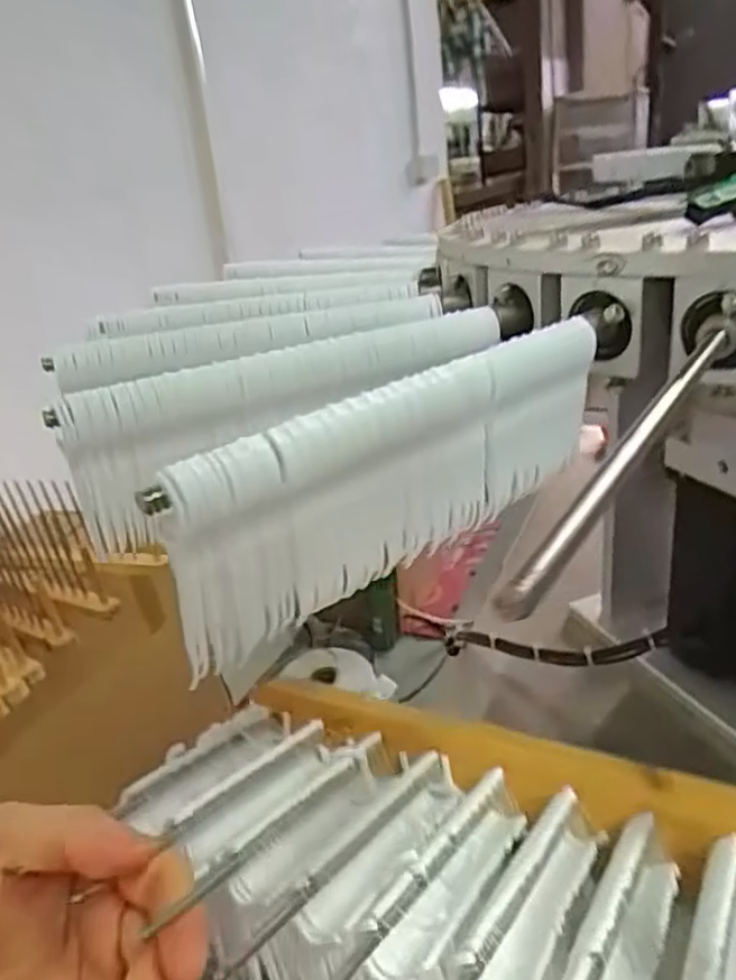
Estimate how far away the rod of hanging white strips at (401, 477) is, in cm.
28.0
